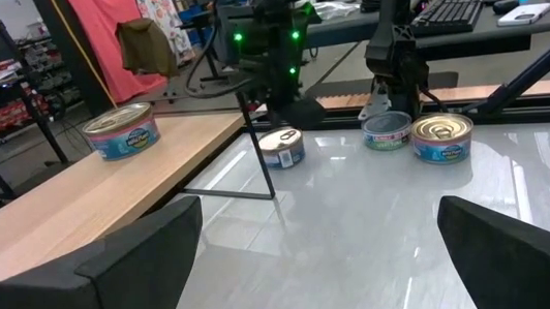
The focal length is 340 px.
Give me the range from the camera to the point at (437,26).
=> roughly 0.82 meters
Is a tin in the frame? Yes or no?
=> yes
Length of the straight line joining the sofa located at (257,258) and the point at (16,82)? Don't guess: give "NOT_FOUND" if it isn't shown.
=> NOT_FOUND
